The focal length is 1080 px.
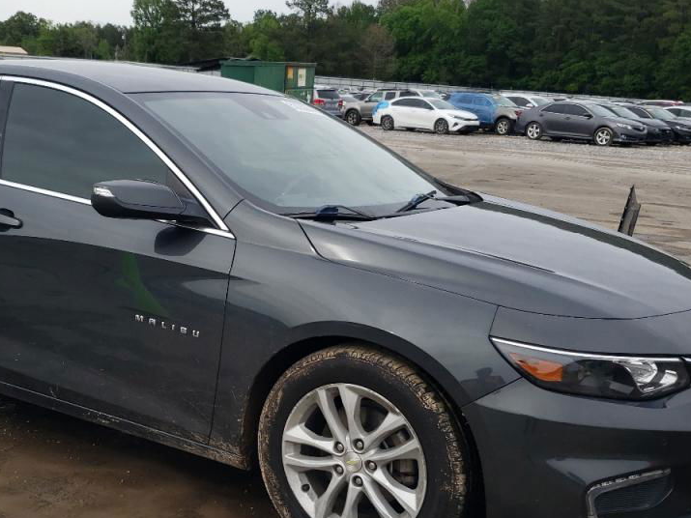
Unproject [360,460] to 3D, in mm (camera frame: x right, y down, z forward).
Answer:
(51, 672, 3593)

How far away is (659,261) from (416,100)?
128ft

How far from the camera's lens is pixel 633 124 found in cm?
3948

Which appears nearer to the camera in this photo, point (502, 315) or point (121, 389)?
point (502, 315)

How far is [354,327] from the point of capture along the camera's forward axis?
11.7 feet

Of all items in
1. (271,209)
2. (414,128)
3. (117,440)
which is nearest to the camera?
(271,209)

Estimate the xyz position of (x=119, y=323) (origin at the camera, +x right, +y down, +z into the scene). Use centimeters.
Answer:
(-86, 24, 406)

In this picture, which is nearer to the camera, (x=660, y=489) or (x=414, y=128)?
(x=660, y=489)

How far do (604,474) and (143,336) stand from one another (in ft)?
5.65

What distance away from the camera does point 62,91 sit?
4490 millimetres

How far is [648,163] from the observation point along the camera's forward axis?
98.3 feet

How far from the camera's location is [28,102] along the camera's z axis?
4.56 metres

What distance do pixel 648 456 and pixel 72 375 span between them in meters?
2.18

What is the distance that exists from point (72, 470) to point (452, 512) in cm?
177

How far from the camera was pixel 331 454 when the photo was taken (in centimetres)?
366

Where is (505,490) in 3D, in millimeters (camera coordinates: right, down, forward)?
(494, 717, 3376)

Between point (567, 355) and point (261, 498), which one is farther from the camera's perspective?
point (261, 498)

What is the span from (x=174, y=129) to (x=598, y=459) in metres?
2.03

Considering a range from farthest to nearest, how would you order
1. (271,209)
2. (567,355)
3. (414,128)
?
(414,128), (271,209), (567,355)

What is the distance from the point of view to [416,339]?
3459 millimetres

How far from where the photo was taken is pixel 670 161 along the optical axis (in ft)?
103

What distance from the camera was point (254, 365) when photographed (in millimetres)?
3775

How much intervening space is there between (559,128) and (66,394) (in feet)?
125
